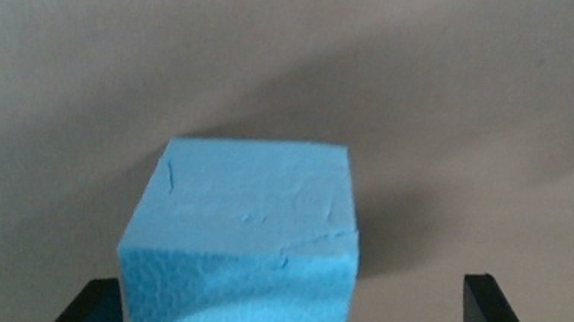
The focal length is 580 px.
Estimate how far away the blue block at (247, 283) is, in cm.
13.6
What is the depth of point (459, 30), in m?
0.18
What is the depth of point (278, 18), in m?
0.18
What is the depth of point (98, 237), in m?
0.20
